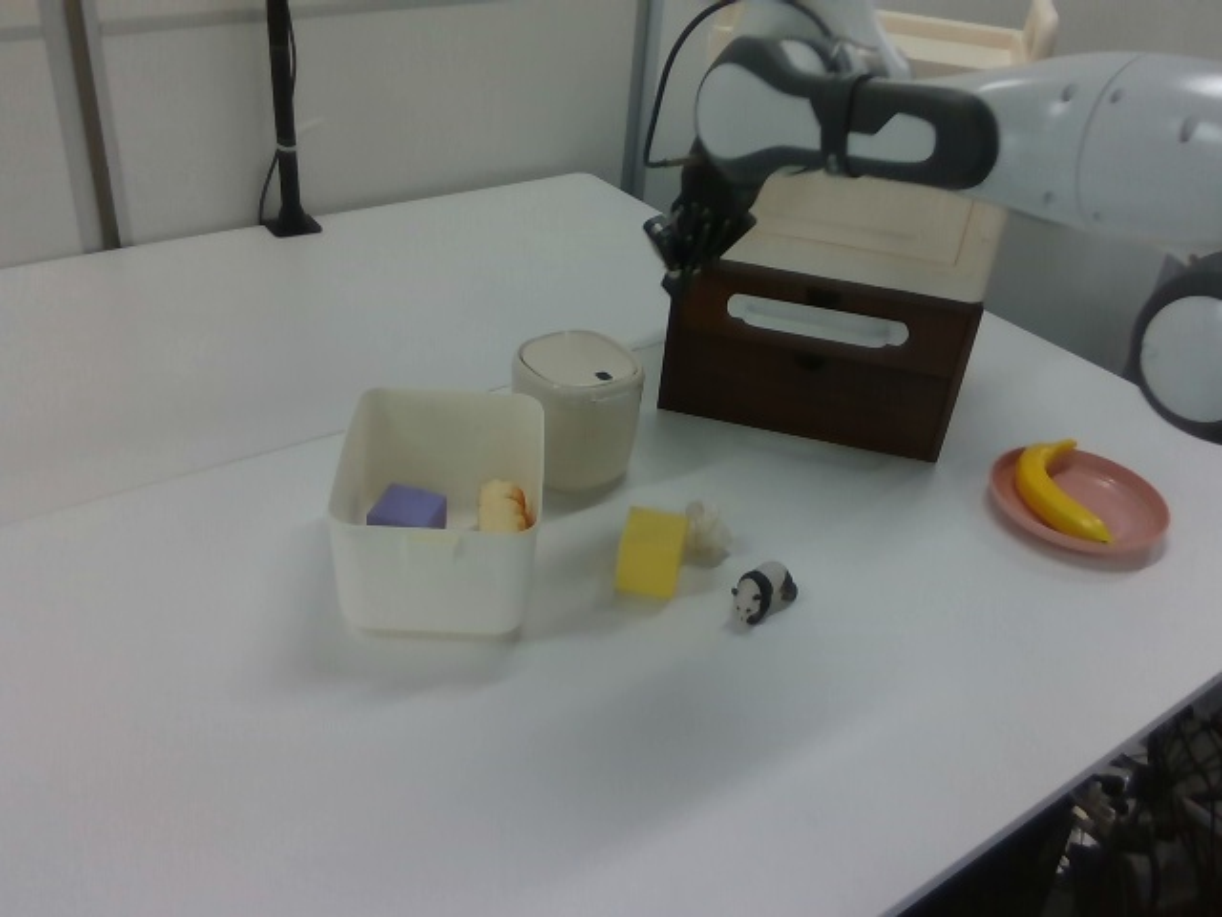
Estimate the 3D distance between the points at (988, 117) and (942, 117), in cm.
2.8
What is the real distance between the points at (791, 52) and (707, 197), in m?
0.210
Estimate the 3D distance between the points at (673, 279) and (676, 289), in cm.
1.3
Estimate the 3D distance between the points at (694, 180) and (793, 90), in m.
0.240
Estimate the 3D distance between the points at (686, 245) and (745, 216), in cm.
7.0
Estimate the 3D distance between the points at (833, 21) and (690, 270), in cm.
30.6
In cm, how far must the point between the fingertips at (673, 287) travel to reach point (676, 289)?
1.6
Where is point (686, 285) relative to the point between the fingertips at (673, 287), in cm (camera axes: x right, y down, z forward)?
1.3, 0.0, -1.1
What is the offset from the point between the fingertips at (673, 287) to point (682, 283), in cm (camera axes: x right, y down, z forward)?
0.9, -0.1, -1.7
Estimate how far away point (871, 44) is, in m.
0.886
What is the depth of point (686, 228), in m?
1.080
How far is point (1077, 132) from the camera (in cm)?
69.5
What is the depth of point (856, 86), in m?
0.775
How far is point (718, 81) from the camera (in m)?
0.851
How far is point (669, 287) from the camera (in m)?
1.151
